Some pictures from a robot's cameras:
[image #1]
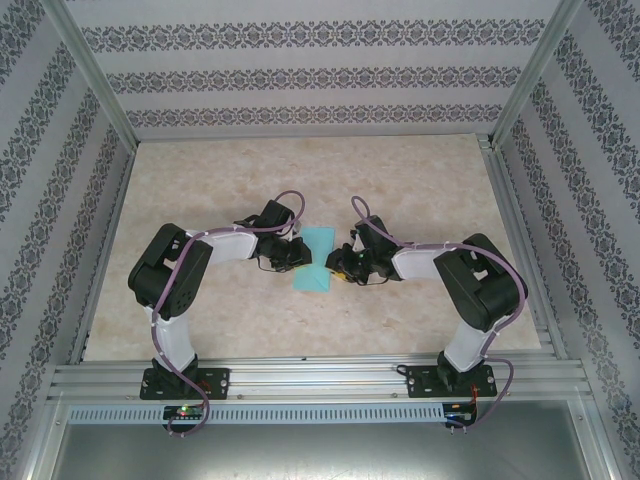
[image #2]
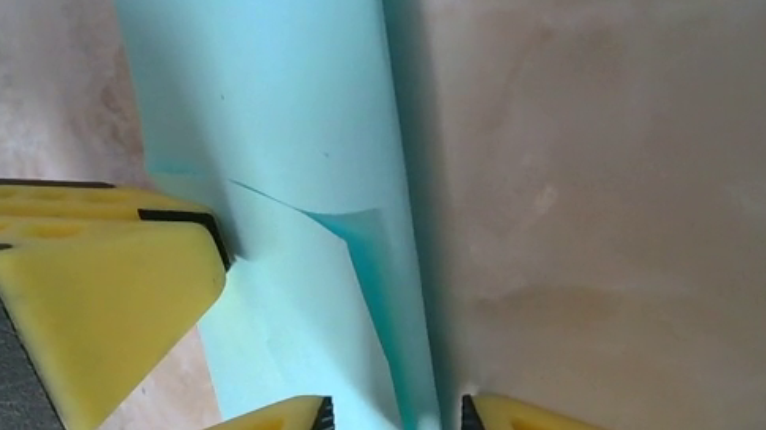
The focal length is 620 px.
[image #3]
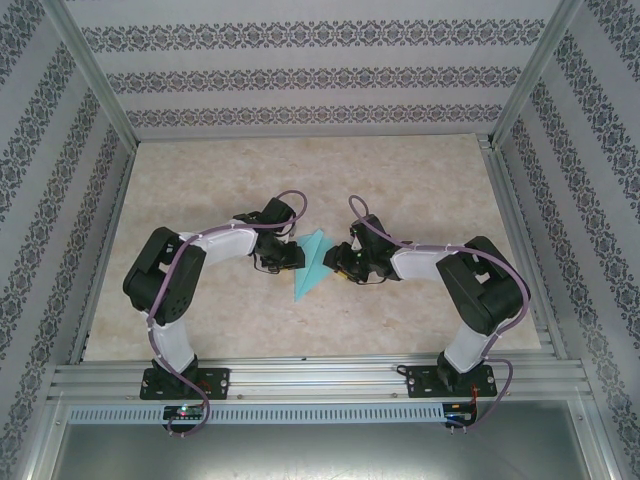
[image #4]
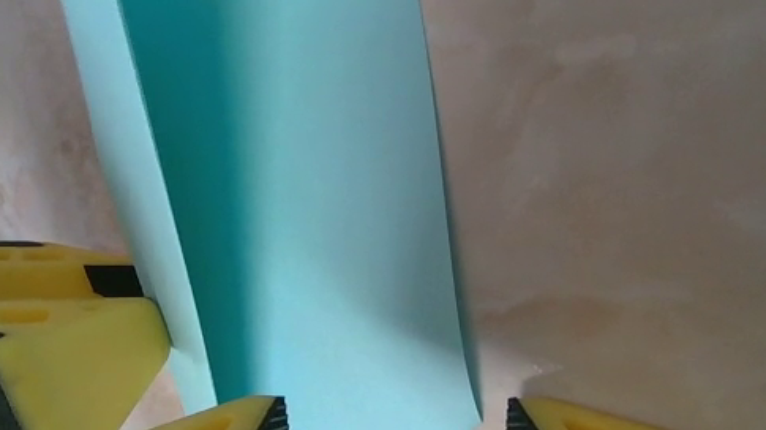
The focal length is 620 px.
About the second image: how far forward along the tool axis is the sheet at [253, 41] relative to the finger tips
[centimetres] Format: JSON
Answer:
{"value_cm": 3.4}
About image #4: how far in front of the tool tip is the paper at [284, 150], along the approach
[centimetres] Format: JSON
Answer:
{"value_cm": 3.7}
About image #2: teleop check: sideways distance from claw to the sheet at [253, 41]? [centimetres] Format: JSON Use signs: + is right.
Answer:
{"right_cm": -2.4}
